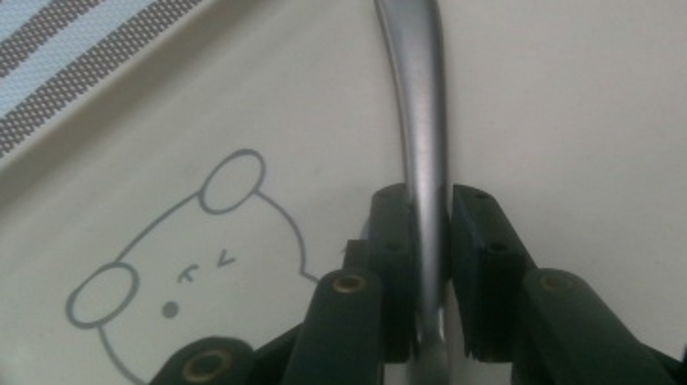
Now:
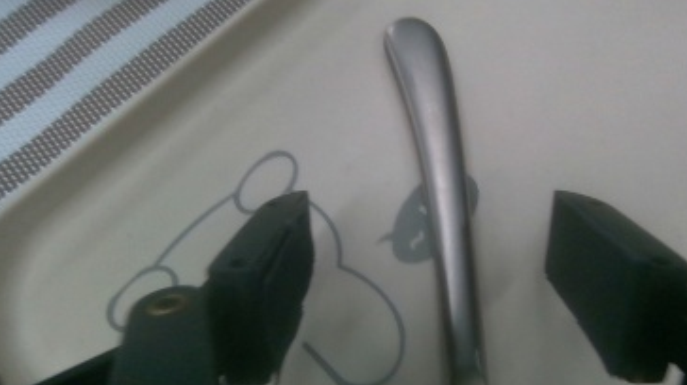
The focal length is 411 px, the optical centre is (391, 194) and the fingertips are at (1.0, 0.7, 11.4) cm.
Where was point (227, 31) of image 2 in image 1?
[210, 6]
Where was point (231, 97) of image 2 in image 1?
[202, 87]
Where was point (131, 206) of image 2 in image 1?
[93, 200]
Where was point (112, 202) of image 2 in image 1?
[74, 195]
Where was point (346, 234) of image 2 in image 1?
[311, 242]
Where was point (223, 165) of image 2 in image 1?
[189, 161]
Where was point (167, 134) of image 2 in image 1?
[132, 125]
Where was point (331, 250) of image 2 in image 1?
[294, 257]
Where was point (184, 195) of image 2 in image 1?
[147, 191]
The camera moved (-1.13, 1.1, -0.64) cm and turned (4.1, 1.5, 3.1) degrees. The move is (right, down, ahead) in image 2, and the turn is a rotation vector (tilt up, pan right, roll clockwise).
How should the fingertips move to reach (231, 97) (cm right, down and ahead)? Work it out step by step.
Same point in image 1: (202, 87)
Lens distortion: small
Corrected for the turn = (202, 87) rotated by (-4.1, -1.5, -3.1) degrees = (187, 127)
Disparity in x = 187 - 231 = -44 px
Pixels from centre = 187 - 391 = -204 px
Depth = (focal length * move right - pixels from centre * move ahead) / disparity = (411 * (-1.13) - (-204) * (-0.64)) / (-44) = (-464.43 - 130.56) / (-44) = -594.99 / (-44) = 13.5 cm
Right of the camera = (x - centre x) * depth / focal length = (231 - 391) * 13.5 / 411 = -5.3 cm
Down from the camera = (y - centre y) * depth / focal length = (97 - 194) * 13.5 / 411 = -3.2 cm
From the fingertips = (right, down, depth) - fingertips = (-5.3, -3.2, 13.5) - (1.0, 0.7, 11.4) = (-6.3, -3.9, 2.1) cm
If I closed now, would that point be between the fingertips? no
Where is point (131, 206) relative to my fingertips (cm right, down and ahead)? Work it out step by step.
Same point in image 1: (93, 200)
Lens distortion: small
Corrected for the turn = (93, 200) rotated by (-4.1, -1.5, -3.1) degrees = (76, 247)
Disparity in x = 76 - 131 = -55 px
Pixels from centre = 76 - 391 = -315 px
Depth = (focal length * move right - pixels from centre * move ahead) / disparity = (411 * (-1.13) - (-315) * (-0.64)) / (-55) = (-464.43 - 201.6) / (-55) = -666.03 / (-55) = 12.1 cm
Right of the camera = (x - centre x) * depth / focal length = (131 - 391) * 12.1 / 411 = -7.7 cm
Down from the camera = (y - centre y) * depth / focal length = (206 - 194) * 12.1 / 411 = 0.4 cm
From the fingertips = (right, down, depth) - fingertips = (-7.7, 0.4, 12.1) - (1.0, 0.7, 11.4) = (-8.7, -0.3, 0.7) cm
If I closed now, would that point be between the fingertips? no
